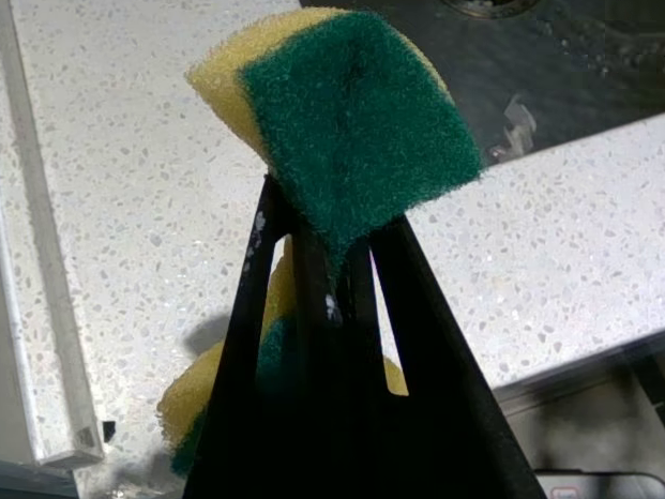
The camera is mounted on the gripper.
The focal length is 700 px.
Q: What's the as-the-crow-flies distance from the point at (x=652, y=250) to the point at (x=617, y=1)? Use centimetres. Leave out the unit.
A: 38.6
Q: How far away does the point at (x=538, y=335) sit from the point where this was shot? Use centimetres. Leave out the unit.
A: 25.8
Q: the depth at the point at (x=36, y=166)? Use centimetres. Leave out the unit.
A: 26.5
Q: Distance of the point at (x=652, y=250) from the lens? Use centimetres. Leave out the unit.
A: 28.1
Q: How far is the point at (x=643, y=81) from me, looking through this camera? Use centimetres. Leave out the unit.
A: 55.8
